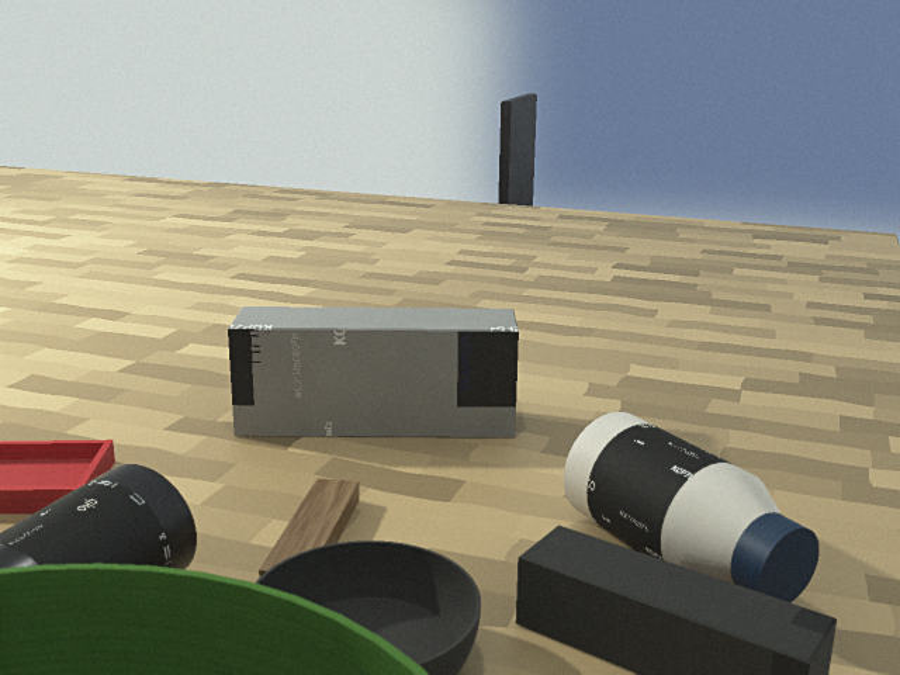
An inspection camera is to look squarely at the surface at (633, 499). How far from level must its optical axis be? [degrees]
18°

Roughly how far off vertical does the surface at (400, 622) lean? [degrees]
90°

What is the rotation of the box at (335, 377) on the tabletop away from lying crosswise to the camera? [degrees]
0°

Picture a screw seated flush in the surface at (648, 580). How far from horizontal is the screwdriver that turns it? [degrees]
90°

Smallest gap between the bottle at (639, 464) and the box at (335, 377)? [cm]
8.3 cm

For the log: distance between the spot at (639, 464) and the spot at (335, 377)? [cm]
17.1 cm

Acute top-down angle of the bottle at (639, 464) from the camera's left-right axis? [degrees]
58°

